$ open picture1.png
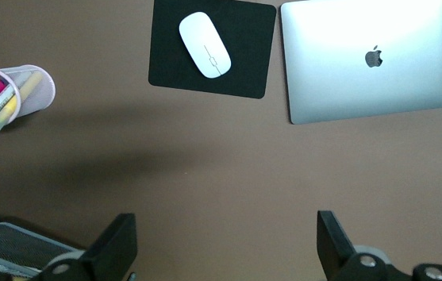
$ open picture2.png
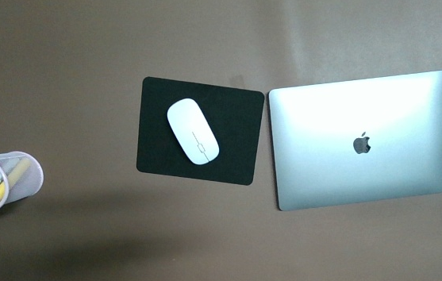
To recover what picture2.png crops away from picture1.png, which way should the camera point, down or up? Down.
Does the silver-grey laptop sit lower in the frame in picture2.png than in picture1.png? Yes.
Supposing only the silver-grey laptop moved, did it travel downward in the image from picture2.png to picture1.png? No.
